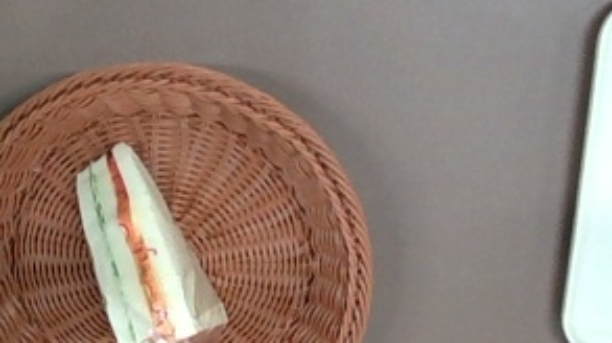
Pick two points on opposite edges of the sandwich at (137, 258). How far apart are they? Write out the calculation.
True size ≈ 6.0 cm
Endpoints: (98, 281), (180, 235)
Size in the image = √((180 - 98)² + (281 - 235)²) = 94 px
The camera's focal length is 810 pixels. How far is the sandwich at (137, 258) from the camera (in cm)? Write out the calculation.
Distance from the camera = focal length × true size / size in the image = 810 × 6.0 / 94 = 51.7 cm
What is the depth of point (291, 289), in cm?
59.5
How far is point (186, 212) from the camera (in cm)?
57.9
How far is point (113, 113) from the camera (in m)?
0.559
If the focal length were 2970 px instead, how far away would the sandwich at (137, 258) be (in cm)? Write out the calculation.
Distance from the camera = focal length × true size / size in the image = 2970 × 6.0 / 94 = 189.6 cm
